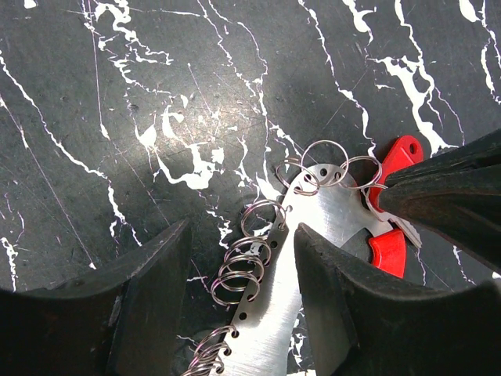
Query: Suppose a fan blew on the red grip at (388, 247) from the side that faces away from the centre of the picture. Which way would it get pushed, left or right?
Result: left
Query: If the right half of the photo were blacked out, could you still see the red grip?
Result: no
